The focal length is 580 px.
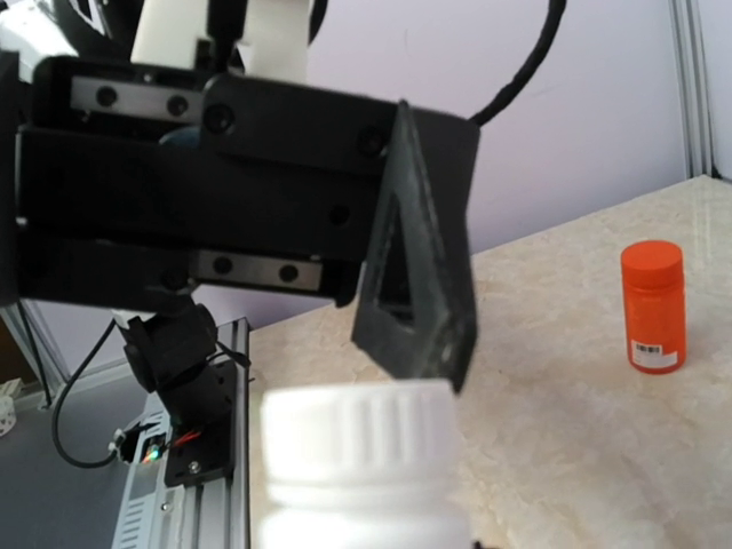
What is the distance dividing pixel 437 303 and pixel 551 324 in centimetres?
53.1

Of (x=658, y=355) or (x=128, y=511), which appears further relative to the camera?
(x=128, y=511)

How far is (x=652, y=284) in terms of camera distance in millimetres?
434

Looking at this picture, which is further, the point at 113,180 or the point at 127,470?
the point at 127,470

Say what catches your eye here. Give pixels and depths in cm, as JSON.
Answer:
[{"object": "orange capped bottle", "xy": [653, 308], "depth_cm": 44.4}]

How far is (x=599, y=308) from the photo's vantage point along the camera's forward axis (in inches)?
23.15

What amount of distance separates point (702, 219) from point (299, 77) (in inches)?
27.37

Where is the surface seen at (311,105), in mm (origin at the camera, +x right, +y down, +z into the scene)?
(-12, -43, 144)

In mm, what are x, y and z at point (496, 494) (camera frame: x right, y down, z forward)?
(103, 165, 417)

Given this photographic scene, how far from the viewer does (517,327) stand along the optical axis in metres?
0.60

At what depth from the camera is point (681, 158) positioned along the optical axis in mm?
848

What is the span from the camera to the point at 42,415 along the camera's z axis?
0.72 metres

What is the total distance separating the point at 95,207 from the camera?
148 millimetres

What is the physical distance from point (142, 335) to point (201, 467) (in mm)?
137

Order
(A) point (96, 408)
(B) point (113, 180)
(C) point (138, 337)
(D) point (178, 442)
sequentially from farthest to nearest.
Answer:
(A) point (96, 408), (D) point (178, 442), (C) point (138, 337), (B) point (113, 180)

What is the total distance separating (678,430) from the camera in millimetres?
411

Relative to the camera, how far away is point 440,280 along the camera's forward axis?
0.10 metres

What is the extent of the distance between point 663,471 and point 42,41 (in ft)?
1.70
